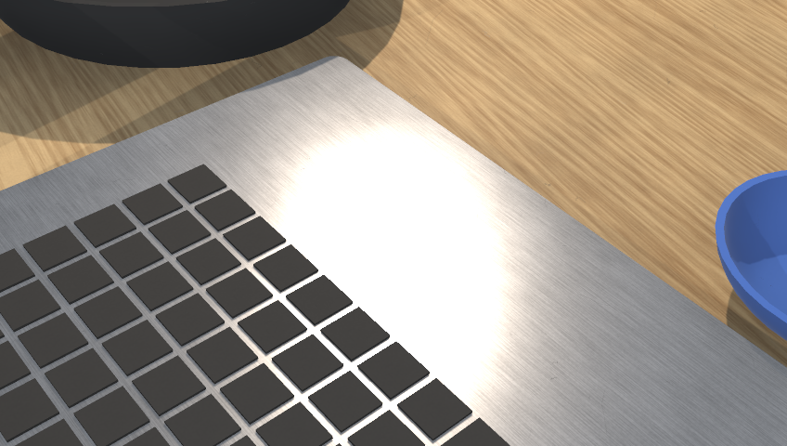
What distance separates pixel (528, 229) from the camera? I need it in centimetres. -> Around 35cm.
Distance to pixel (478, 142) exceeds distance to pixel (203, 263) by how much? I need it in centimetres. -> Around 8cm.
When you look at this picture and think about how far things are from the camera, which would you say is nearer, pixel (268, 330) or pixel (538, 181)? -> Pixel (268, 330).
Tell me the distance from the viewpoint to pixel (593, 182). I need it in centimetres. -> Around 39cm.
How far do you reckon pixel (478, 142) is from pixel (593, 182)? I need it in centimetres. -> Around 5cm.
